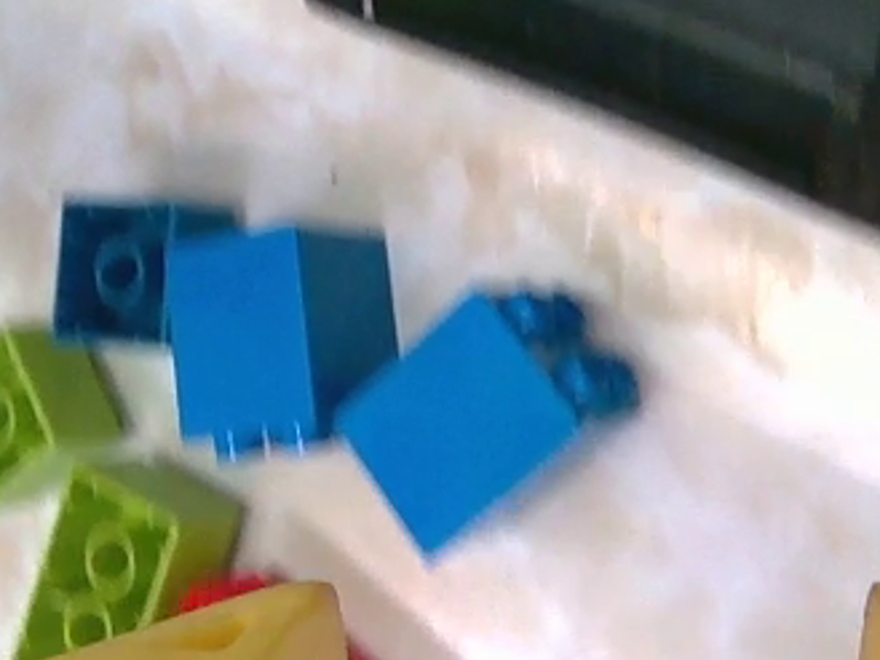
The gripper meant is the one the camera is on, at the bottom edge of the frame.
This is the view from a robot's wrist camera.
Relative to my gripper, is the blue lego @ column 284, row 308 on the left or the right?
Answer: left
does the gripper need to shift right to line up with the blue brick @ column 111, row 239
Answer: no
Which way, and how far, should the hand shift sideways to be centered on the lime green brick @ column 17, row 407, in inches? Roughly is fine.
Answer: left: 5 inches
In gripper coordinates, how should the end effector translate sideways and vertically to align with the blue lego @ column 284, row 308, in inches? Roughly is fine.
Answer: left: 2 inches, down: 1 inch
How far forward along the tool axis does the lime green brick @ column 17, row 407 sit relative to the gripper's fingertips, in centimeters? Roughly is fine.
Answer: 12 centimeters
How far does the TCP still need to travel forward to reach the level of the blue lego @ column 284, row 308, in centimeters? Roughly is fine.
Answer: 10 centimeters
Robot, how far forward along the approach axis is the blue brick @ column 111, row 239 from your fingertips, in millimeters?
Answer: 137 millimeters
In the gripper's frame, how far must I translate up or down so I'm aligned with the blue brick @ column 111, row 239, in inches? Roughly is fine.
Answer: down: 1 inch
